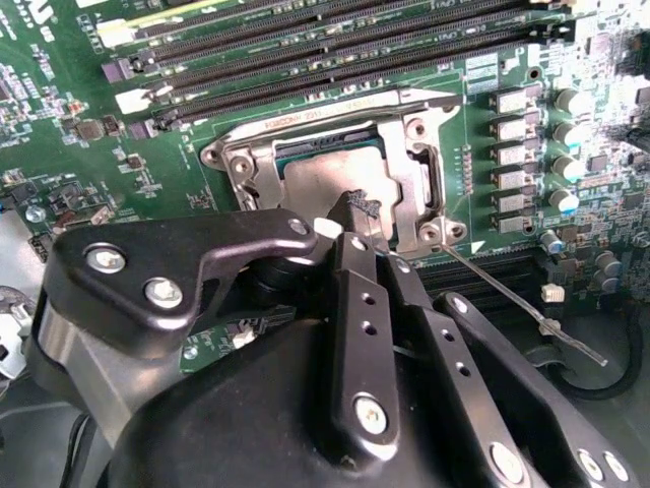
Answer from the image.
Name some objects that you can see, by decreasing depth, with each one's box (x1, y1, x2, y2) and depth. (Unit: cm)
1. black cable: [59, 414, 88, 488]; 19.9 cm
2. black cable: [66, 418, 98, 488]; 19.1 cm
3. silver capacitor: [594, 270, 621, 293]; 18.3 cm
4. silver capacitor: [595, 251, 623, 278]; 17.8 cm
5. black cable: [548, 304, 644, 401]; 17.5 cm
6. silver capacitor: [539, 230, 566, 255]; 17.4 cm
7. silver capacitor: [549, 188, 580, 214]; 16.1 cm
8. green motherboard: [0, 0, 650, 307]; 15.4 cm
9. silver capacitor: [554, 122, 590, 149]; 14.8 cm
10. black RAM slot: [154, 28, 530, 130]; 14.4 cm
11. silver capacitor: [555, 88, 594, 116]; 14.2 cm
12. black RAM slot: [144, 0, 526, 100]; 13.7 cm
13. black RAM slot: [132, 0, 425, 68]; 13.4 cm

